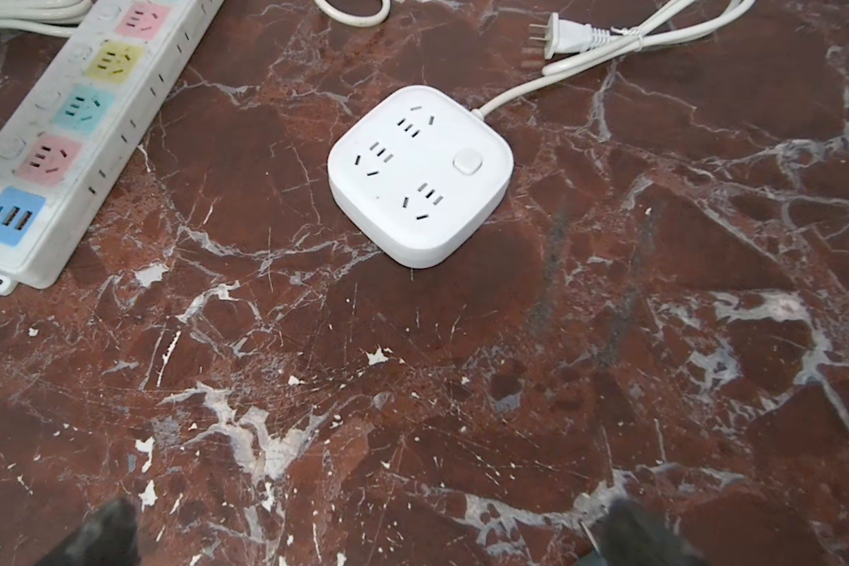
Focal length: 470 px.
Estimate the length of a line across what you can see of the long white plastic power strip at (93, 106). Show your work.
True span ≈ 8.5 cm
Edges: (46, 71), (139, 140)
Span in the image = √((139 − 46)² + (140 − 71)²) = 116 px
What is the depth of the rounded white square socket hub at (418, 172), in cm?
30.0
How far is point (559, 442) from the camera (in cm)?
25.1
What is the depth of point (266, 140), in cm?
34.5
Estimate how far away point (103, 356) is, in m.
0.286
